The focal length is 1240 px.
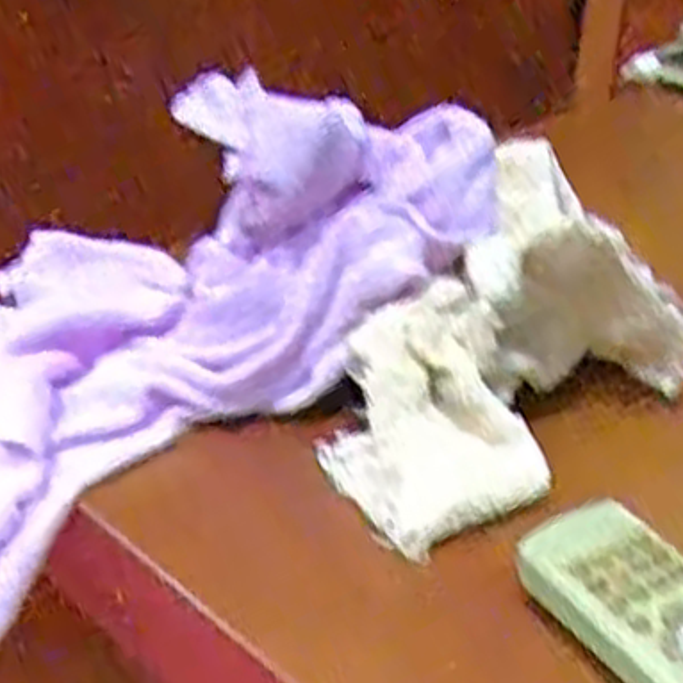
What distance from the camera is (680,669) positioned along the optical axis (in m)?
0.305

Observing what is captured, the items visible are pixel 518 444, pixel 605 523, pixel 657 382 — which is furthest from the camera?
pixel 657 382

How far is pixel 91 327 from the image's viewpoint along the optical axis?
43.7 cm

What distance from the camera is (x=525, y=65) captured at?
3.642ft

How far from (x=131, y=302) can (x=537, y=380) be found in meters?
0.146

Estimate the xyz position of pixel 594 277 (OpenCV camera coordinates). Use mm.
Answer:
(82, -21, 397)

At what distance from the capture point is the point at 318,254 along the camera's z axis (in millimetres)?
418

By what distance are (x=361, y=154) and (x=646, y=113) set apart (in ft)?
1.180

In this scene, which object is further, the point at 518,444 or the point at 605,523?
the point at 518,444

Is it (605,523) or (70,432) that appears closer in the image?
(605,523)

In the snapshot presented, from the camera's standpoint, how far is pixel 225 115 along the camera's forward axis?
40.3cm

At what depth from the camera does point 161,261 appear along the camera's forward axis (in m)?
0.469

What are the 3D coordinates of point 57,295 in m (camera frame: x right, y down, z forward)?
(-0.106, -0.017, 0.478)

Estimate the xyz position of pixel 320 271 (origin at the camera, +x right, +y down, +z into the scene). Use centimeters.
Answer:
(-0.7, -2.3, 41.9)

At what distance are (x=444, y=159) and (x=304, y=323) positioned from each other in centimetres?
8.0

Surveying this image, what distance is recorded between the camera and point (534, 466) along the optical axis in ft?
1.285

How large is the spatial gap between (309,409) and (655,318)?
12.3 cm

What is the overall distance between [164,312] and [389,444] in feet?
0.359

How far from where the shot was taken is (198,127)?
0.403 metres

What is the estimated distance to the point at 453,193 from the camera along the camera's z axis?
435mm

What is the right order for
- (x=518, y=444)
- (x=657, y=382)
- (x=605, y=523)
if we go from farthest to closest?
(x=657, y=382)
(x=518, y=444)
(x=605, y=523)

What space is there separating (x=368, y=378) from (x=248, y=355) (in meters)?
0.053
